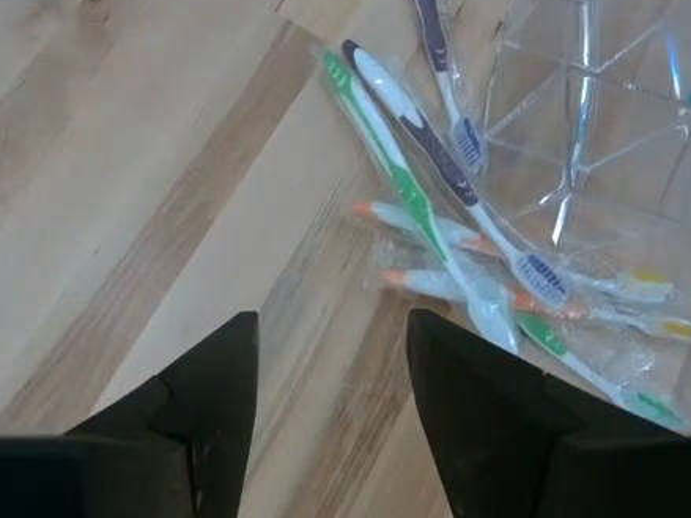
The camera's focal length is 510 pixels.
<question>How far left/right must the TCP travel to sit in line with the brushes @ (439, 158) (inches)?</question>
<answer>Right 2.7in</answer>
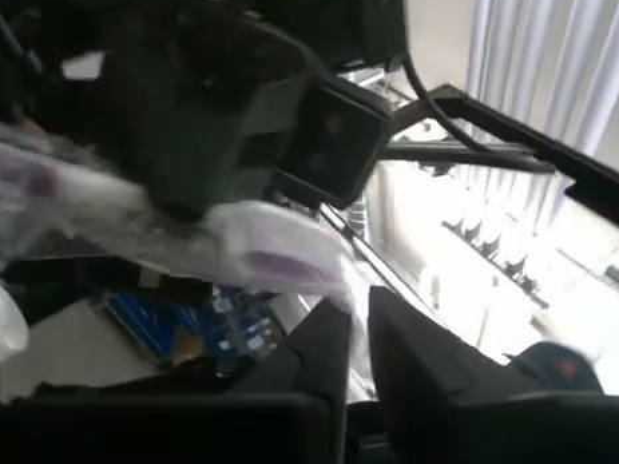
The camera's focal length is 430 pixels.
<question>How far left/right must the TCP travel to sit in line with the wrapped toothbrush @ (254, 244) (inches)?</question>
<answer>Left 1.0in</answer>
